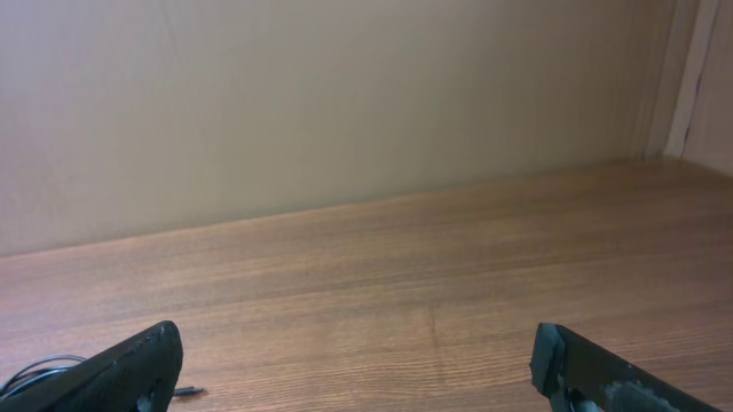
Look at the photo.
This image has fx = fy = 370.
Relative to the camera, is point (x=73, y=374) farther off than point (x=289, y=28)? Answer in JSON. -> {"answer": false}
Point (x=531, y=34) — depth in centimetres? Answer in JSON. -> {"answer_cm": 55.5}
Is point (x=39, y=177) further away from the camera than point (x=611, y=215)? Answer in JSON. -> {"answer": true}
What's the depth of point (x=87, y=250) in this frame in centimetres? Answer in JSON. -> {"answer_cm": 62.2}
